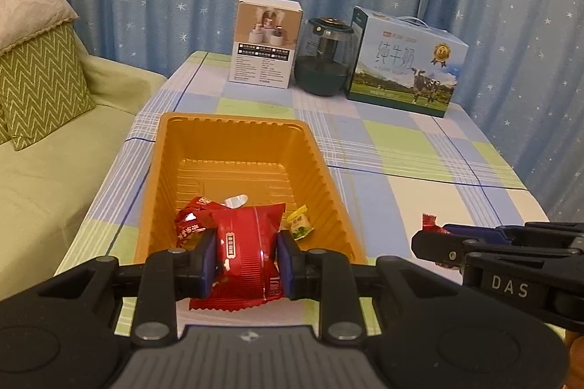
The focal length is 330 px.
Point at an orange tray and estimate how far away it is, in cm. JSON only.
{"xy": [214, 157], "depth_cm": 48.0}
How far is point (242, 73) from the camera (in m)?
0.70
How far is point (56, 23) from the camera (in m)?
0.96
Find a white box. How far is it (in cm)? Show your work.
Pixel: (268, 23)
Edges: (234, 37), (296, 45)
Size in pixels = √((296 - 234)² + (45 - 37)²) = 63 px
Physical size ≈ 13.1 cm
Depth = focal length × physical size / size in pixels = 330 × 13.1 / 63 = 68.6 cm
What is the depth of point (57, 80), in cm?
98.8
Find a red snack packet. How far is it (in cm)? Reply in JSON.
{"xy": [248, 280], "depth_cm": 13.0}
